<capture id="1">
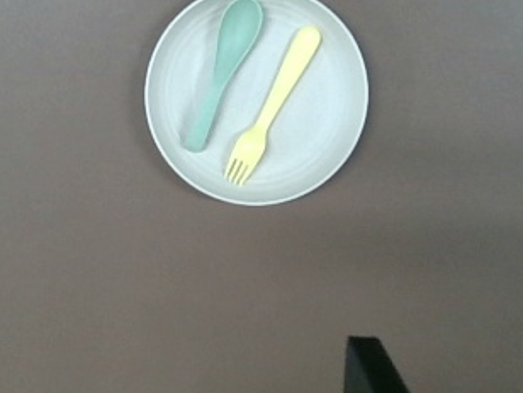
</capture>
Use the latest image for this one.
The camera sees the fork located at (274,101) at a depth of 60.4 cm.
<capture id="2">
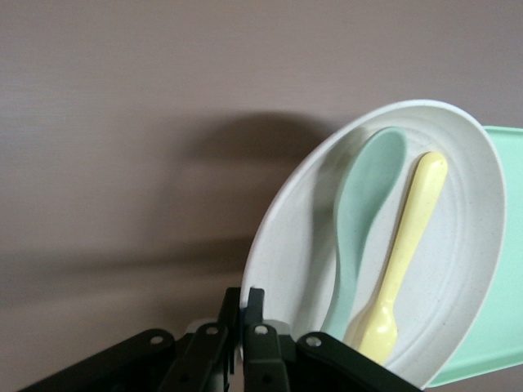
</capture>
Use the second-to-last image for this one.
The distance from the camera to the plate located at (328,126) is 61.7 cm.
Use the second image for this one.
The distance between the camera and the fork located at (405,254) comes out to 21.4 cm.
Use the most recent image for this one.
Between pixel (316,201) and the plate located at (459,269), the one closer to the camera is pixel (316,201).
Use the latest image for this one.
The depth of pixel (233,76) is 20.8 cm.
